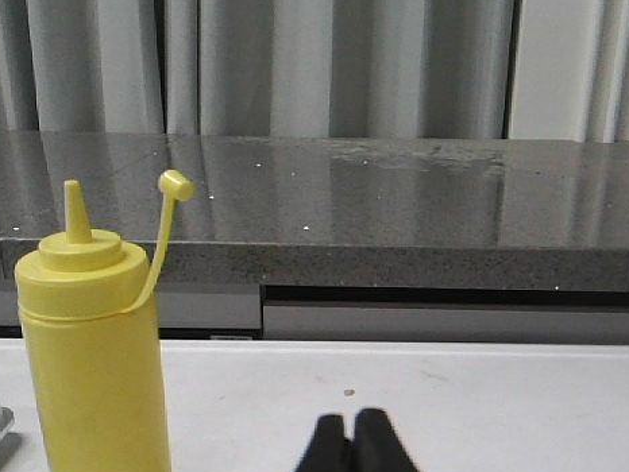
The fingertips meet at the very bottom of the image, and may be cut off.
Input: What is the lateral distance, with direction, from the gripper tips to the yellow bottle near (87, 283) in inches? Format: JSON Use signs: + is right.
Output: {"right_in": -5.0}
Input: Along the tool's pointing axis, how far past the tip is the yellow bottle in inches? Format: JSON
Output: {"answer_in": 7.4}
